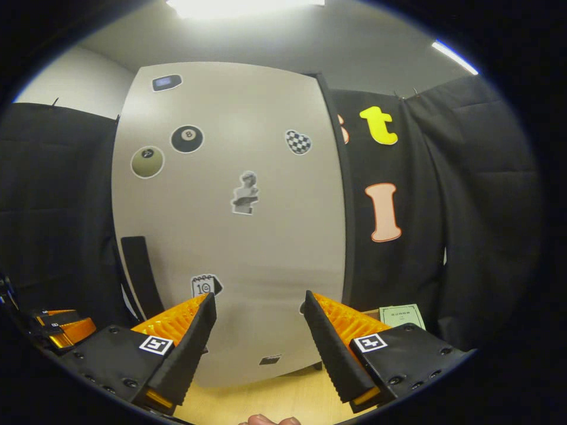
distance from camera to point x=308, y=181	0.292 meters.
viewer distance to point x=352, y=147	0.705 meters.
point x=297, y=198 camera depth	0.286 meters.
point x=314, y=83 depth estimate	0.302 meters.
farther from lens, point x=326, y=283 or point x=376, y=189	Point x=376, y=189.
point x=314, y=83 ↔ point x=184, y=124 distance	0.279 meters.
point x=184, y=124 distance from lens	0.209 meters.
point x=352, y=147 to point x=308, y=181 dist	0.544 meters.
